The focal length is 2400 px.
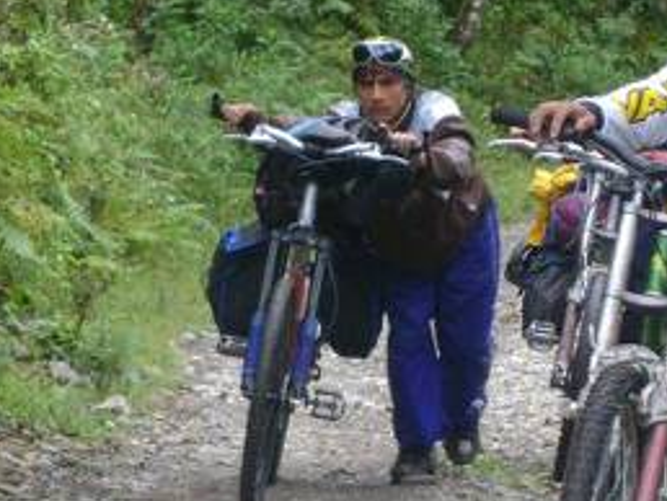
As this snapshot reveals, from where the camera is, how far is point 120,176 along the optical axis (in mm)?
16372

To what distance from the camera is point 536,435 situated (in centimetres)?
1242

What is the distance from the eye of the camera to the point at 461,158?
9.62m

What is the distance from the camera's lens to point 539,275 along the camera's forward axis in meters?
11.0

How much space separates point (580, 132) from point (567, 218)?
14.9 ft

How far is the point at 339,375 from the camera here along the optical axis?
46.6 feet

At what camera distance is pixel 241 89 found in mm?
21698

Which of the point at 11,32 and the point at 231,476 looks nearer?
the point at 231,476

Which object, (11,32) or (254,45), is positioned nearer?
(11,32)

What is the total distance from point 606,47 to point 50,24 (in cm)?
1275

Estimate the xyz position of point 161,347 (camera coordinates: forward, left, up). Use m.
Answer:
(13.77, 0.98, -0.56)

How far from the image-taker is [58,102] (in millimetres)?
15513

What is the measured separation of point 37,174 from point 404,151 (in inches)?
197

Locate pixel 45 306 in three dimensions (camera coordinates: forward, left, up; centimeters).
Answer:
(1254, 150, -29)

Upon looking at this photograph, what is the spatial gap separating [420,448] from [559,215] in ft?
4.67

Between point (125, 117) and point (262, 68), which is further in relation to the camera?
point (262, 68)

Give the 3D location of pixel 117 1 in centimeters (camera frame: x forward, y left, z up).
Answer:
(2165, 193, 223)

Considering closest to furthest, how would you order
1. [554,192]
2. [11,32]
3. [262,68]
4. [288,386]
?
[288,386]
[554,192]
[11,32]
[262,68]

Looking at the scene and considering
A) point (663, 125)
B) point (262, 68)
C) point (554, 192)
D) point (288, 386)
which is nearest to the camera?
point (663, 125)

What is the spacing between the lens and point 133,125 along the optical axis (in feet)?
58.5

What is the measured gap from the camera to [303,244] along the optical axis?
9.46m

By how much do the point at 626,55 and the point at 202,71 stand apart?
7.33 meters

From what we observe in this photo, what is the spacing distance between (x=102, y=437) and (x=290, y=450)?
909 mm
